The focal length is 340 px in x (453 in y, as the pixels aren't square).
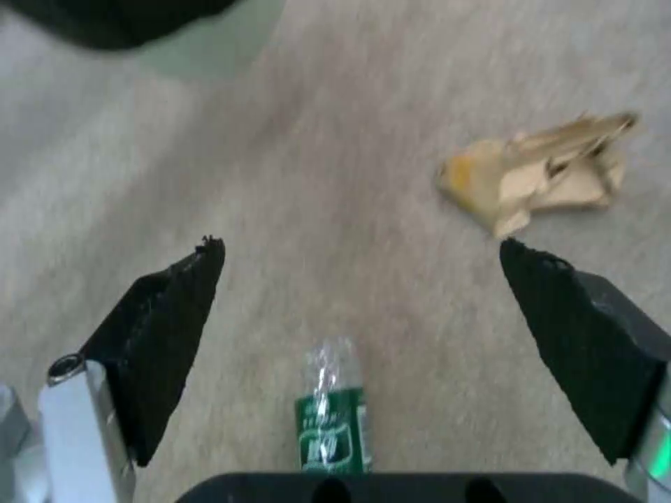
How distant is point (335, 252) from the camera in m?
0.377

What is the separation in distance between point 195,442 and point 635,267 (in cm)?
44.7

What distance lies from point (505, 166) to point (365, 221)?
15.4 cm

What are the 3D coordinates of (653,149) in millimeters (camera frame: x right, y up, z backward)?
(358, 87, -386)

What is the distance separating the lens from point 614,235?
1.164ft

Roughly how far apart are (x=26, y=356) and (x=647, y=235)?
2.163 ft

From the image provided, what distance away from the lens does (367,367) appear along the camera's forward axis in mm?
329

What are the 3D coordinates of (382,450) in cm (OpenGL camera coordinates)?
(4.1, -13.3, -30.4)

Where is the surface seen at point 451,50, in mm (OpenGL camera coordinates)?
(159, 208, -471)

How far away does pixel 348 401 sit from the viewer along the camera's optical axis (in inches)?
10.40

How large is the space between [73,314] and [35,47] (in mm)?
410

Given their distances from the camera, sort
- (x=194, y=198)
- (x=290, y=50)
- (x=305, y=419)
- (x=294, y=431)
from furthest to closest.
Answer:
(x=290, y=50)
(x=194, y=198)
(x=294, y=431)
(x=305, y=419)

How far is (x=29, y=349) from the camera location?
1.207ft

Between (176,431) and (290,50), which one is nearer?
(176,431)

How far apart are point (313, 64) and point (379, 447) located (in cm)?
38.5

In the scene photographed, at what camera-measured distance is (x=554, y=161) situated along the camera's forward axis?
35.5cm

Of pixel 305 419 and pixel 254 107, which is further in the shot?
pixel 254 107

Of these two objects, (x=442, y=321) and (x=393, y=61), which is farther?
(x=393, y=61)

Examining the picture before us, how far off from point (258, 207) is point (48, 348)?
25.0 centimetres

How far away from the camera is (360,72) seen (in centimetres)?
47.2

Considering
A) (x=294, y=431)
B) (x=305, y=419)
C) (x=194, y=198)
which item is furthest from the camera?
(x=194, y=198)

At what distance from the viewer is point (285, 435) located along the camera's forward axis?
315 mm

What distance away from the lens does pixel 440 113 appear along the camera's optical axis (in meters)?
0.433
